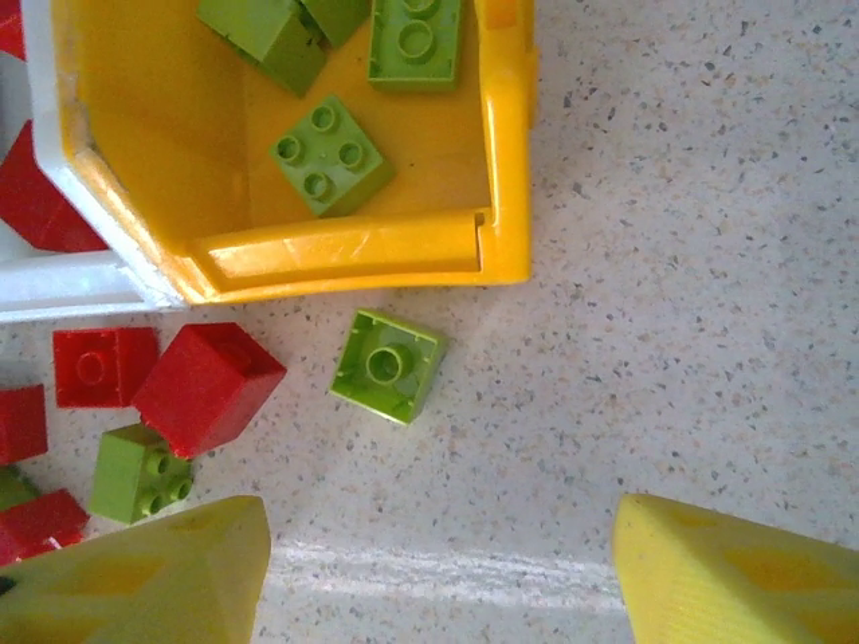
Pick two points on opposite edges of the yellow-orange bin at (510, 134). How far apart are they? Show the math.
Actual span ≈ 12.1 cm
Edges: (65, 151), (526, 151)
Apparent span = 526 − 65 = 461 px
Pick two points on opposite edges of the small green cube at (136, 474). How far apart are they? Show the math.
Actual span ≈ 3.7 cm
Edges: (95, 466), (191, 485)
Apparent span = √((191 − 95)² + (485 − 466)²) = 98 px
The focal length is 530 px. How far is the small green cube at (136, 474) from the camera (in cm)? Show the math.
Distance = focal length × actual span ÷ apparent span = 530 × 3.7 ÷ 98 = 20.0 cm
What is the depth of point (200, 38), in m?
0.183
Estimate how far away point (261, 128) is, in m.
0.206
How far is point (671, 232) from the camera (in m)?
0.181
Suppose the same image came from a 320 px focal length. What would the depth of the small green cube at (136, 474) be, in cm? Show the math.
Distance = focal length × actual span ÷ apparent span = 320 × 3.7 ÷ 98 = 12.1 cm
